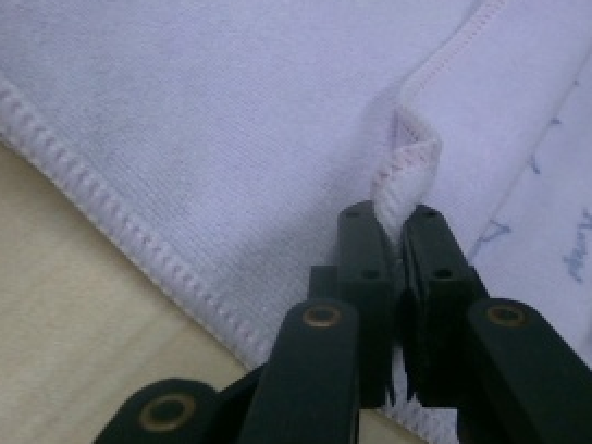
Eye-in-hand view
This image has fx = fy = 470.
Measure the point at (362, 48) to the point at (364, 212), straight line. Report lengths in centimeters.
Roughly 7.5 centimetres in a straight line.
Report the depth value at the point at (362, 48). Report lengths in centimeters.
Roughly 15.4 centimetres from the viewpoint.
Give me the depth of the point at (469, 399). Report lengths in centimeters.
7.2 centimetres from the camera.
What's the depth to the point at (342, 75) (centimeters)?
Depth: 14.5 centimetres.
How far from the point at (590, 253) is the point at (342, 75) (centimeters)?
It's about 10.3 centimetres.
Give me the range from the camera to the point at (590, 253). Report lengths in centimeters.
That's 15.2 centimetres.
